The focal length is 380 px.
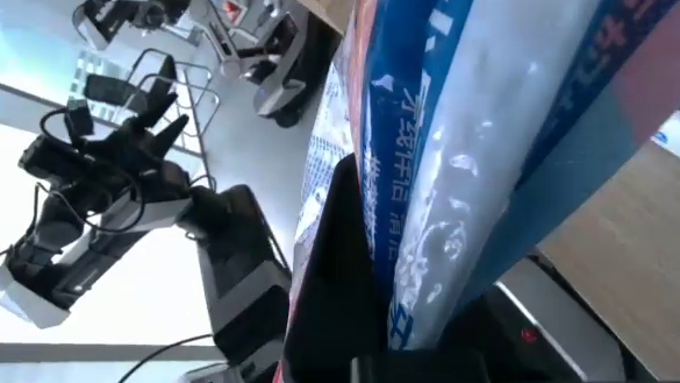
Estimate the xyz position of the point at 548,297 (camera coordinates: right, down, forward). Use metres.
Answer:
(0.468, 0.238, 0.854)

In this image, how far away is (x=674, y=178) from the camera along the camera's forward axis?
0.304 m

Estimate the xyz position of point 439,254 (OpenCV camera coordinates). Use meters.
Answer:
(0.016, 0.010, 0.060)

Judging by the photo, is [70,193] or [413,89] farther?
[70,193]

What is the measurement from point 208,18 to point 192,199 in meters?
1.375

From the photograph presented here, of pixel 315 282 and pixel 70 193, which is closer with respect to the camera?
pixel 315 282

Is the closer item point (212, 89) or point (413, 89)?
point (413, 89)

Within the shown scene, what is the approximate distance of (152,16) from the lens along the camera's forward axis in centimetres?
148.3

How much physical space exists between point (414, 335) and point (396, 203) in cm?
2.4

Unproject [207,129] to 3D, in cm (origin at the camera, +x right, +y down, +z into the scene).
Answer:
(-106.0, -49.6, 304.0)

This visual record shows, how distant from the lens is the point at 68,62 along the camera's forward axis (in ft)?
9.347

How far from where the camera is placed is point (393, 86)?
6.6 centimetres

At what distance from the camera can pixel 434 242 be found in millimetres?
59

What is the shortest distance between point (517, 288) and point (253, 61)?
1.701 m

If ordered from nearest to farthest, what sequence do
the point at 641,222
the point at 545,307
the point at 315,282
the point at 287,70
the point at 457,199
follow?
the point at 457,199 < the point at 315,282 < the point at 641,222 < the point at 545,307 < the point at 287,70

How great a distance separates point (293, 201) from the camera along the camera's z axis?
1.962m

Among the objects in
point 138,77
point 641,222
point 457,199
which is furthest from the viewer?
point 138,77

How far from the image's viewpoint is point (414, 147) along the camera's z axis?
0.221ft

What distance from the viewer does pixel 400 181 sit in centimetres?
7.2

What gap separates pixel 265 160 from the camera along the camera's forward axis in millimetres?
2252

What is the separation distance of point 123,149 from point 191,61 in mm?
3265

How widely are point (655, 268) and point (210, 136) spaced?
116.55 inches

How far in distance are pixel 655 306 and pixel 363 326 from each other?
0.326m
